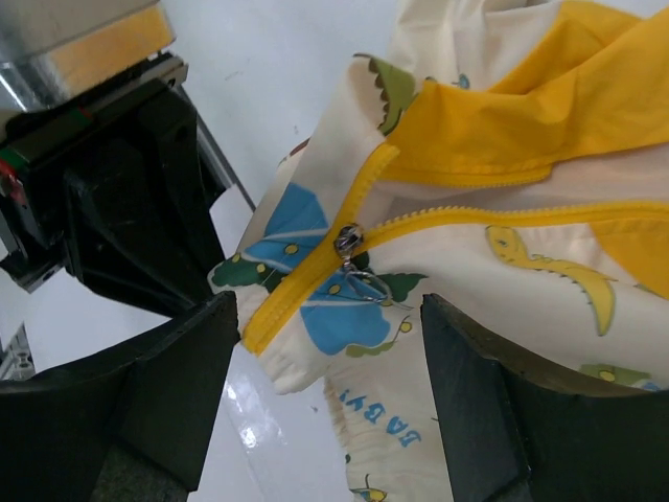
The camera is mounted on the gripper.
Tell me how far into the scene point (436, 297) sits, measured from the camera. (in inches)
About 5.4 in.
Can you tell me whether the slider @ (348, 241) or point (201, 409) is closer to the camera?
Point (201, 409).
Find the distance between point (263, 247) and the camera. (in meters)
About 0.181 m.
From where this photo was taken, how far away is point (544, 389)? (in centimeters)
About 6.4 cm.
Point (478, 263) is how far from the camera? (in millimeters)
About 165 mm.
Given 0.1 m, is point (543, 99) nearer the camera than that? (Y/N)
N.
